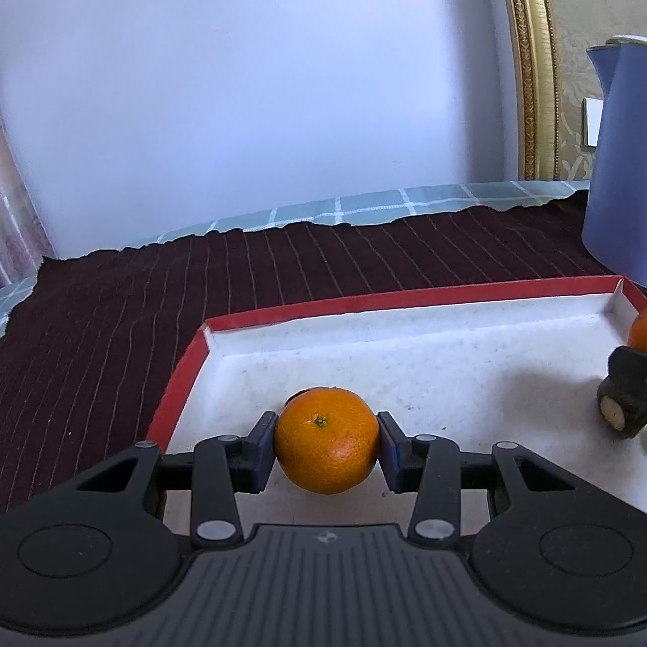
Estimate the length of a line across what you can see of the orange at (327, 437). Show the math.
Physical size ≈ 3.9 cm
Endpoints: (327, 387), (327, 494)
Size in the image = 494 - 387 = 107 px
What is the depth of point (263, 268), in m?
0.36
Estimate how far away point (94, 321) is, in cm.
35.1
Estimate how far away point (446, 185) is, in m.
0.48
